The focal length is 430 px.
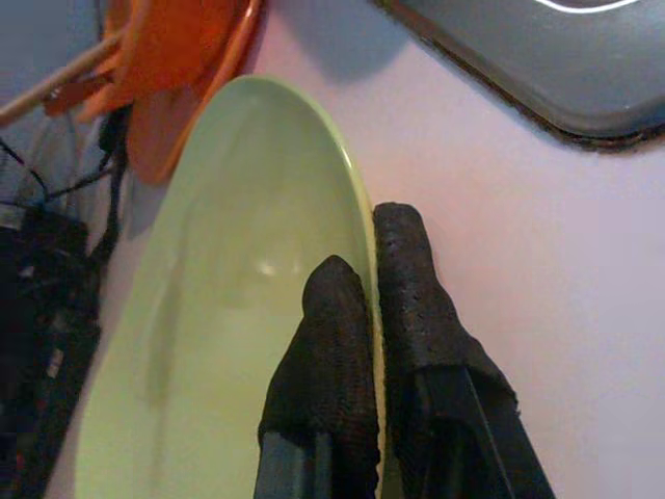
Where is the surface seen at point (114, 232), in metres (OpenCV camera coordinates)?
(-0.209, -0.018, 0.399)

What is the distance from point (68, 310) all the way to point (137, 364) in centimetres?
23.3

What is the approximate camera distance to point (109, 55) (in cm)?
22.8

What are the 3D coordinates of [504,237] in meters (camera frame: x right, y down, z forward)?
(0.037, -0.003, 0.092)

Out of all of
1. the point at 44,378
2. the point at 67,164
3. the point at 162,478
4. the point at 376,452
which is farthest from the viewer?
the point at 67,164

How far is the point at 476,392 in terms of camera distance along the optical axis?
65 mm

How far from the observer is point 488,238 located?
0.308 feet

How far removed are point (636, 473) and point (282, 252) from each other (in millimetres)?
112

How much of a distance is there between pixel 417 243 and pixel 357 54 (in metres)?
0.097

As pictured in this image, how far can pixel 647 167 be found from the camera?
0.255 ft

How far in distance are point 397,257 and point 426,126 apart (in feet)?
0.180

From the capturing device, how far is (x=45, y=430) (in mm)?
372

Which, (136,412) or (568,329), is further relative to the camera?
(136,412)

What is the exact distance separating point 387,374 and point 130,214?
0.367m

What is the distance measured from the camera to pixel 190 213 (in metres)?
0.209

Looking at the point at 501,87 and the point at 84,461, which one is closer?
the point at 501,87

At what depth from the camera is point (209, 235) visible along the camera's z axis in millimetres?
198

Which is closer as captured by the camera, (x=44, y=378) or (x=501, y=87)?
(x=501, y=87)

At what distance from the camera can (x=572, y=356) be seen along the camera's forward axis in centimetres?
7.8

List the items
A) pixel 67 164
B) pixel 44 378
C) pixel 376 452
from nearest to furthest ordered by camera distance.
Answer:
pixel 376 452
pixel 44 378
pixel 67 164

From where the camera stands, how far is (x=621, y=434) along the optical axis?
0.070 meters

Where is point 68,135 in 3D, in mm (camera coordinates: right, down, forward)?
(-313, -137, 491)

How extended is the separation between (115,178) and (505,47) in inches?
15.94
